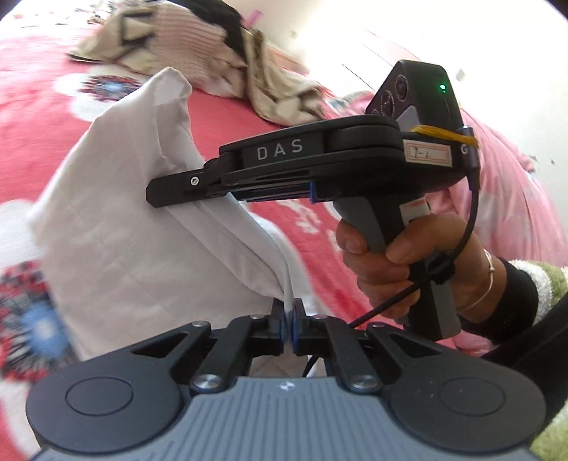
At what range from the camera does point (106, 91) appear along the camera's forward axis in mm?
328

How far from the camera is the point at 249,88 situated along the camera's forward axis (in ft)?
1.909

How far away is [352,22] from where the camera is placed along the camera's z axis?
1.238 metres

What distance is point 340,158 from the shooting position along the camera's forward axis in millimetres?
92

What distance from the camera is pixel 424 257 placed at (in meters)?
0.130

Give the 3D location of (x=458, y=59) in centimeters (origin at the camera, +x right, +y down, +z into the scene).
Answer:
(98.6, -104.7, 100.9)

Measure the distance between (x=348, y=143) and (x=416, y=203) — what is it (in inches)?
2.51

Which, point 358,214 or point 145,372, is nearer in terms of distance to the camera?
point 145,372

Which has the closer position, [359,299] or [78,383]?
[78,383]

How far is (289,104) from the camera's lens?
674mm

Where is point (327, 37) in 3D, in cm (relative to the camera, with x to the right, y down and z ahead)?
(27.3, -134.5, 136.1)

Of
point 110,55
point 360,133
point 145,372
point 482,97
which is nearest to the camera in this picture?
point 145,372

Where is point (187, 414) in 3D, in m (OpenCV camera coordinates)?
(-0.021, 0.037, 0.045)

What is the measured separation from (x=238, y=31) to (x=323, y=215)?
49.2cm

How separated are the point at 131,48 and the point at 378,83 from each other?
1.283m

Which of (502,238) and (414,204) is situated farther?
(502,238)

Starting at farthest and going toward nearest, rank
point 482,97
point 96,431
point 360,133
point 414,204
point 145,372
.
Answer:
1. point 482,97
2. point 414,204
3. point 360,133
4. point 145,372
5. point 96,431

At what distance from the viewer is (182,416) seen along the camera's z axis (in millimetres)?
44

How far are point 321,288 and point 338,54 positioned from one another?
5.243 ft

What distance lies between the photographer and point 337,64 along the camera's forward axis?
134.5cm

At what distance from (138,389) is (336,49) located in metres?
1.830

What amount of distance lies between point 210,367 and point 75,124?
38.3cm

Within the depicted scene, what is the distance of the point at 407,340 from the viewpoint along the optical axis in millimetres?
81
